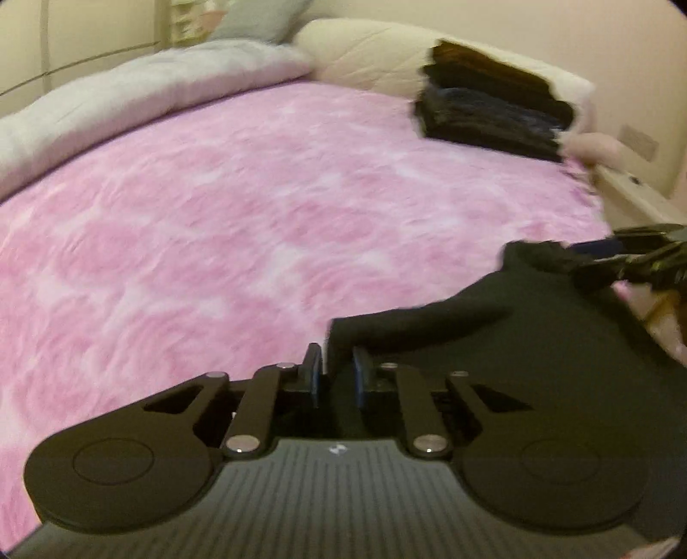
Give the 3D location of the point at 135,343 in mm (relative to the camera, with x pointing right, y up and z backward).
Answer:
(-144, -49, -189)

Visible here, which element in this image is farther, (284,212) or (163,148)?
(163,148)

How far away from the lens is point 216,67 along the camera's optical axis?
2.258ft

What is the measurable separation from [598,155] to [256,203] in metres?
0.996

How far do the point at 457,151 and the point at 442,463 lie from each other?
1.989 feet

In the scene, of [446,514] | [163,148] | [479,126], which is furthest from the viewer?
[479,126]

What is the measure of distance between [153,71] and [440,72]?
0.673m

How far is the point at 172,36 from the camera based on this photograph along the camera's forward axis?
125.9 cm

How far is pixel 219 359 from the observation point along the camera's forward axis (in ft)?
0.635

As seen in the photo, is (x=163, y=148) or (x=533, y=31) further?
(x=533, y=31)

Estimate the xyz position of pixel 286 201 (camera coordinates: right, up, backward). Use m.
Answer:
(-0.060, 0.082, -0.353)

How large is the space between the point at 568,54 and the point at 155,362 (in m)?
1.322

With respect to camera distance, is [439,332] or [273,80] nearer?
[439,332]

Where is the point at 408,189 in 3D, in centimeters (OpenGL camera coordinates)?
(9.1, 11.0, -39.9)

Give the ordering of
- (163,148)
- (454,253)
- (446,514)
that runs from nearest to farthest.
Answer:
(446,514) < (454,253) < (163,148)

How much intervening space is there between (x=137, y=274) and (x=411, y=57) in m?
0.996

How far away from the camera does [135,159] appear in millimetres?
432

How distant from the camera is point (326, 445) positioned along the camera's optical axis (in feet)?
0.198

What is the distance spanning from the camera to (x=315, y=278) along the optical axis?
0.853 feet

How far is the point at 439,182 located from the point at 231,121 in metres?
0.452

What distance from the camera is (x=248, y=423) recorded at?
67 mm

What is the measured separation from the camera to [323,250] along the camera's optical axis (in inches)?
11.34

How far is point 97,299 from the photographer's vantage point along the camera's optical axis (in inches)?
8.42
